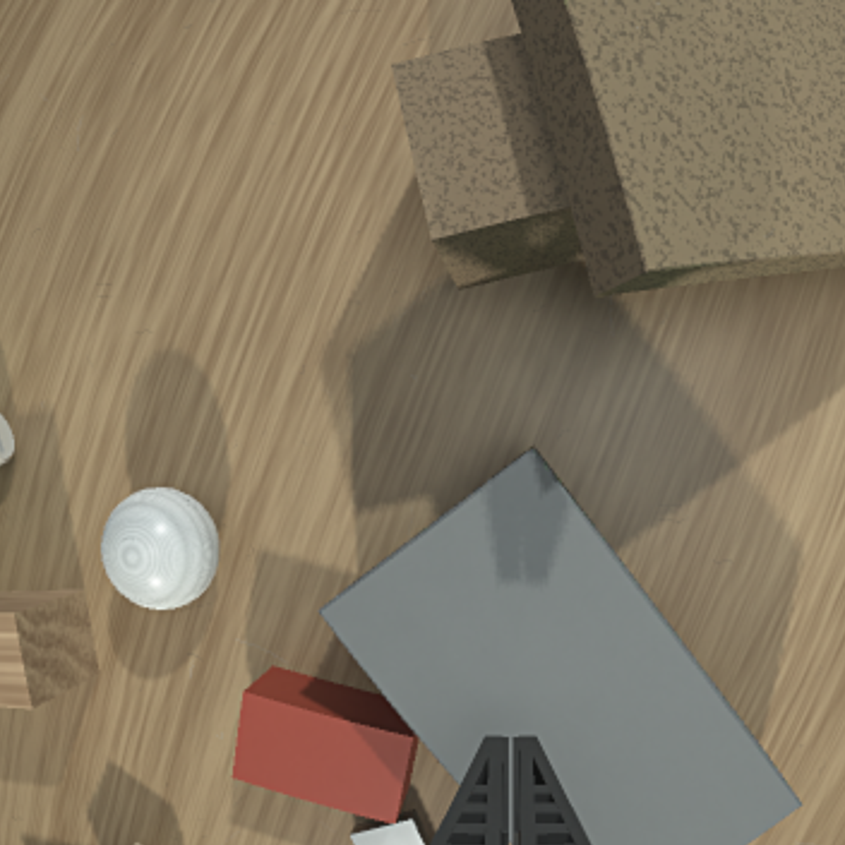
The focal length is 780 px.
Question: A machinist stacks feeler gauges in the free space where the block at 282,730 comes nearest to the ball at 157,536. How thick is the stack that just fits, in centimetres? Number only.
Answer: 3.3

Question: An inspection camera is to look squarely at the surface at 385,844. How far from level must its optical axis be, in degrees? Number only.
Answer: 90

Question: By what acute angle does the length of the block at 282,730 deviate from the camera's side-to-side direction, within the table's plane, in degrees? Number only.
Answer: 12

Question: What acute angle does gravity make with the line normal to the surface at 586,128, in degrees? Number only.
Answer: 61

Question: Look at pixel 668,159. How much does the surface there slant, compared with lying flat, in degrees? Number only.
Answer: 29

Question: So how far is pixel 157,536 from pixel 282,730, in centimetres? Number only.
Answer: 7.1

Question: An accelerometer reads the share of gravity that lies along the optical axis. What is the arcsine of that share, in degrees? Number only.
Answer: 82

